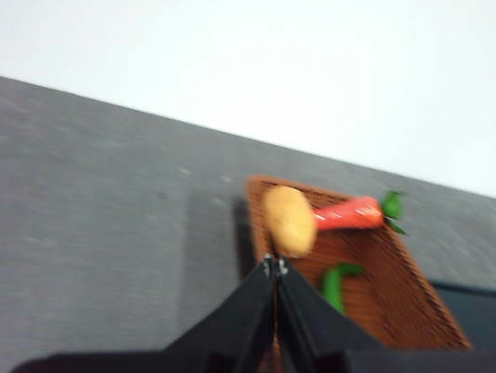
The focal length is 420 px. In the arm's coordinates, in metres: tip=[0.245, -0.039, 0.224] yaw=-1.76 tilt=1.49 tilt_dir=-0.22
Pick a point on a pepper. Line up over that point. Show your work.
Pepper: at (333, 277)
Spot straight below the gripper: below the image
Offset right in the image ≈ 0.126 m
Offset up in the image ≈ 0.257 m
Image right, in the arm's axes = (cos(yaw), sin(yaw)) = (cos(-1.76), sin(-1.76)) = (-0.188, -0.982)
Image up, in the arm's axes = (-sin(yaw), cos(yaw)) = (0.982, -0.188)
Move = offset right · image right + offset up · image up = 0.126 · (-0.188, -0.982) + 0.257 · (0.982, -0.188) = (0.229, -0.172) m
Target = tip + move = (0.245, -0.039) + (0.229, -0.172) = (0.474, -0.211) m
Length of the move = √(0.229² + (-0.172)²) = 0.286 m
Lined up before moving (within 0.02 m)? 0.286 ≥ 0.02, so no
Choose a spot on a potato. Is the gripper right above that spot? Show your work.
Potato: at (291, 224)
Spot straight below the gripper: below the image
Offset right in the image ≈ 0.068 m
Offset up in the image ≈ 0.286 m
Image right, in the arm's axes = (cos(yaw), sin(yaw)) = (cos(-1.76), sin(-1.76)) = (-0.188, -0.982)
Image up, in the arm's axes = (-sin(yaw), cos(yaw)) = (0.982, -0.188)
Move = offset right · image right + offset up · image up = 0.068 · (-0.188, -0.982) + 0.286 · (0.982, -0.188) = (0.268, -0.121) m
Target = tip + move = (0.245, -0.039) + (0.268, -0.121) = (0.513, -0.160) m
Length of the move = √(0.268² + (-0.121)²) = 0.294 m
Lined up (within 0.02 m)? 0.294 ≥ 0.02, so no
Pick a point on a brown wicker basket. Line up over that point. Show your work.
Brown wicker basket: at (392, 301)
Spot straight below the gripper: below the image
Offset right in the image ≈ 0.199 m
Offset up in the image ≈ 0.256 m
Image right, in the arm's axes = (cos(yaw), sin(yaw)) = (cos(-1.76), sin(-1.76)) = (-0.188, -0.982)
Image up, in the arm's axes = (-sin(yaw), cos(yaw)) = (0.982, -0.188)
Move = offset right · image right + offset up · image up = 0.199 · (-0.188, -0.982) + 0.256 · (0.982, -0.188) = (0.214, -0.244) m
Target = tip + move = (0.245, -0.039) + (0.214, -0.244) = (0.459, -0.283) m
Length of the move = √(0.214² + (-0.244)²) = 0.325 m
Lined up before moving (within 0.02 m)? 0.325 ≥ 0.02, so no
